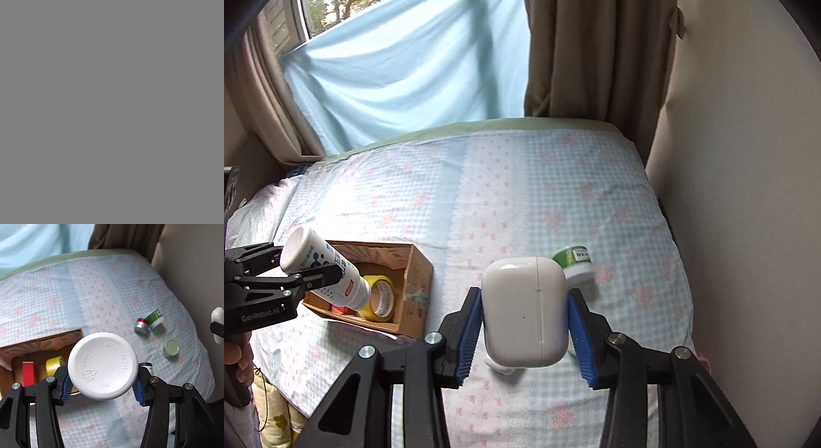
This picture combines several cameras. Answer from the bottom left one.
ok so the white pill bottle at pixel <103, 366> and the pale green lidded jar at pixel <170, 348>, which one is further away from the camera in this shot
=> pale green lidded jar
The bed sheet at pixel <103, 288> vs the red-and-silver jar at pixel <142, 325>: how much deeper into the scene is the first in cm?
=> 7.9
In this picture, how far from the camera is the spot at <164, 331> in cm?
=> 49.6
